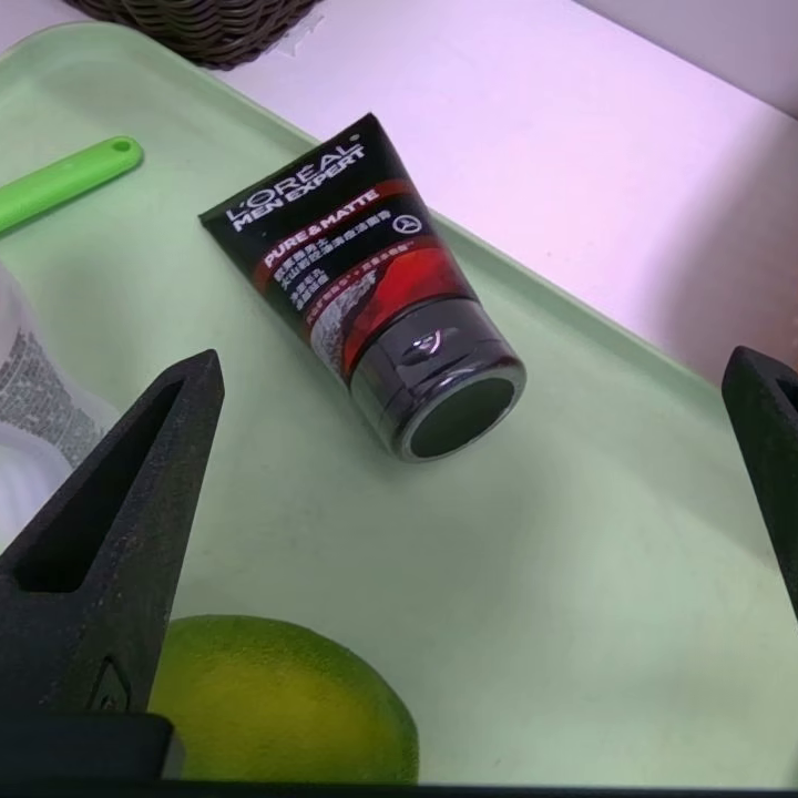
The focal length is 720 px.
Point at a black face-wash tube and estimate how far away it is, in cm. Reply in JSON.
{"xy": [326, 234], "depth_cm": 23.5}
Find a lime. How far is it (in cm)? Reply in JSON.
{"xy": [282, 707], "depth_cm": 15.0}
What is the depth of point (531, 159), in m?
0.304
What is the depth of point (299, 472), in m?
0.233
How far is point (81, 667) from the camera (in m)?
0.069
